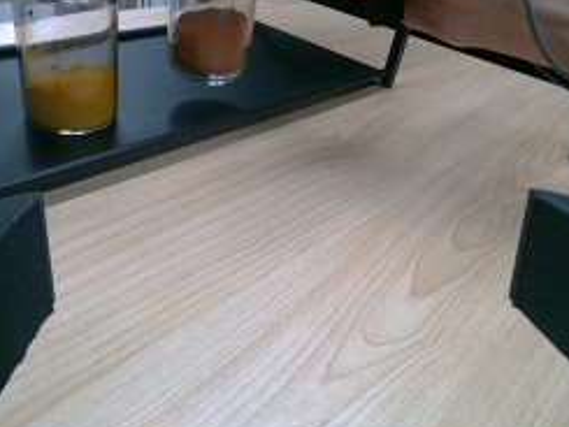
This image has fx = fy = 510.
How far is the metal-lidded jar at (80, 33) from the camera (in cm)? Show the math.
Physical span: about 6.7 cm
Edges: (17, 36), (117, 32)
Span in pixels = sqrt((117 - 17)^2 + (36 - 32)^2) = 100 px
Distance = focal length * physical span / span in pixels = 510 * 6.7 / 100 = 34.2 cm
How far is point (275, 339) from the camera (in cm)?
24.8
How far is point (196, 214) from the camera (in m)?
0.328
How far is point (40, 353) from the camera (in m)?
0.224
